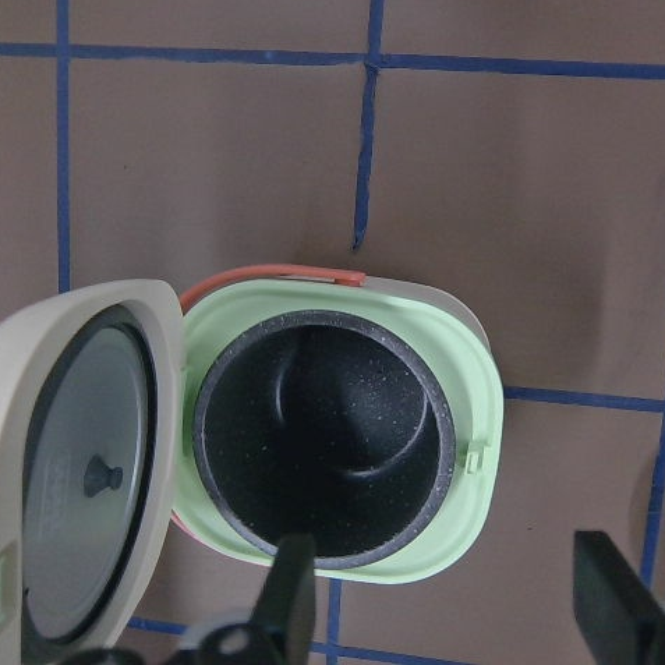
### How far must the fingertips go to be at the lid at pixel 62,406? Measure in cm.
16.9

